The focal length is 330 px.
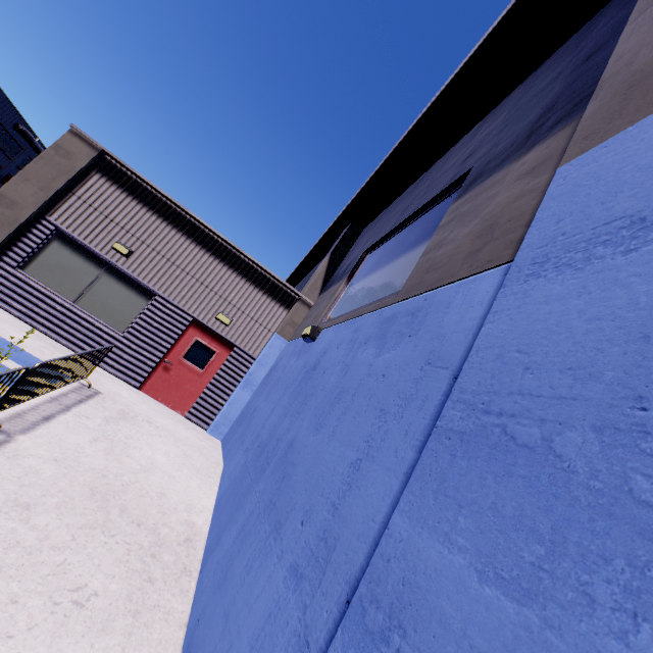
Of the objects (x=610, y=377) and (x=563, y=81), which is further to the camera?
(x=563, y=81)

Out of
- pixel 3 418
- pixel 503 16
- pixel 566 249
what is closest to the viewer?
pixel 566 249

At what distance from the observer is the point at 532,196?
2.99m

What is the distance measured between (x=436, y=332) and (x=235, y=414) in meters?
8.09

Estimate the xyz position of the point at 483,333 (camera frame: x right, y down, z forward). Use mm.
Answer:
(728, 31, 1518)

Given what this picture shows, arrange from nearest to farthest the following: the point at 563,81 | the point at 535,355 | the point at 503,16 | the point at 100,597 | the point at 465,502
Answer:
the point at 465,502, the point at 535,355, the point at 100,597, the point at 563,81, the point at 503,16

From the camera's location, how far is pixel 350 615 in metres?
1.16

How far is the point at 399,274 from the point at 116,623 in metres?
5.38

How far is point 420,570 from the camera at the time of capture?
1040 mm

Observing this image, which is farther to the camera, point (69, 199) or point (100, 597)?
point (69, 199)

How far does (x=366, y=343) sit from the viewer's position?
14.0ft

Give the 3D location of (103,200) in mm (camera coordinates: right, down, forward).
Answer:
(-6428, -3633, 9414)

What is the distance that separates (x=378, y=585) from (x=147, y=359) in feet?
31.8

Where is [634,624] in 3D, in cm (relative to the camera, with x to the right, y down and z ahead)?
(57, 56, 61)

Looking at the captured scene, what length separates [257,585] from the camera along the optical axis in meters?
2.84

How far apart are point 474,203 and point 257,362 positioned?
7654mm

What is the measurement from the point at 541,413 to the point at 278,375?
24.6 ft

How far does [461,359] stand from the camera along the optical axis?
2.38 metres

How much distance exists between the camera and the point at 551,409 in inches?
39.6

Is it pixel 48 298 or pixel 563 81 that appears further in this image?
pixel 48 298

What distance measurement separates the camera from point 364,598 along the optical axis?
1.16m

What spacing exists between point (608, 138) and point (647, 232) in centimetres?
88

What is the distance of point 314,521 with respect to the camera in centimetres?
270
